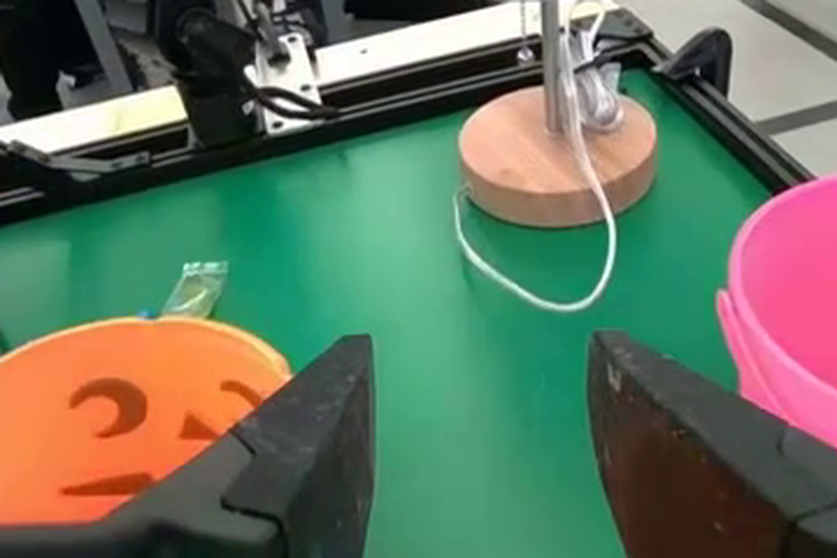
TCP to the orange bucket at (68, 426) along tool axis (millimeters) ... 180
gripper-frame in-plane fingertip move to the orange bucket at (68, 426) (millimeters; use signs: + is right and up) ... (-155, -130)
